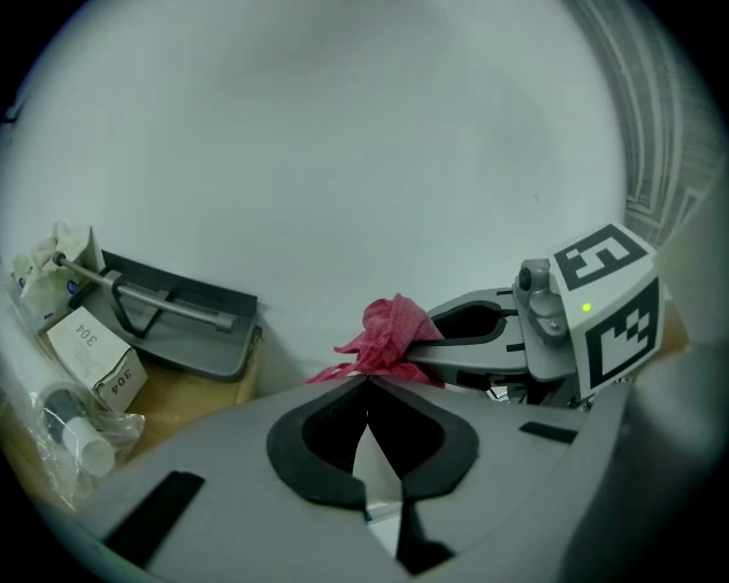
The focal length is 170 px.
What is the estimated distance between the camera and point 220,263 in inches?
6.98

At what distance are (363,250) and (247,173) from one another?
162 millimetres

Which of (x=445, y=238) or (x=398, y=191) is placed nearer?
(x=398, y=191)

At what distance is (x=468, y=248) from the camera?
0.253m

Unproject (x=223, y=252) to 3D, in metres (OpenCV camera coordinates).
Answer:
(-0.169, -0.047, 0.173)

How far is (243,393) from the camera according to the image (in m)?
0.146

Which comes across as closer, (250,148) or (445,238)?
(250,148)

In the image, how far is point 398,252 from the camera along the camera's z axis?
22.8 cm

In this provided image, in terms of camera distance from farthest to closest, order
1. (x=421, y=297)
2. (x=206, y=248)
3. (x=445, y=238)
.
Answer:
(x=421, y=297)
(x=445, y=238)
(x=206, y=248)

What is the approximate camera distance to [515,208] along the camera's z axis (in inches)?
9.40

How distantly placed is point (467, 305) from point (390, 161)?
18.0 centimetres

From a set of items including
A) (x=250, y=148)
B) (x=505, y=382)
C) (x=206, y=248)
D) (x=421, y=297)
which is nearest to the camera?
(x=505, y=382)

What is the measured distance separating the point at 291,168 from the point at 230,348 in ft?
0.698

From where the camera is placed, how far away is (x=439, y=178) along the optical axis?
0.193 m

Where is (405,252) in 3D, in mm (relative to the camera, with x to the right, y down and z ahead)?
(56, -54, 231)

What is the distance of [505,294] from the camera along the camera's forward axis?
0.458 ft

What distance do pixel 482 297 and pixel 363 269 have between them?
0.144 metres

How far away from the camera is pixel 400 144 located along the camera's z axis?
164mm

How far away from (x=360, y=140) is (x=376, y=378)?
0.748 feet

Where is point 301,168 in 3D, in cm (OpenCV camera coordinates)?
(-6.7, -13.2, 15.7)

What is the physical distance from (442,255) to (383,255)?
0.095 metres

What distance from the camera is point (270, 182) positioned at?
6.11 inches

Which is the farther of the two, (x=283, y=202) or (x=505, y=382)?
(x=283, y=202)
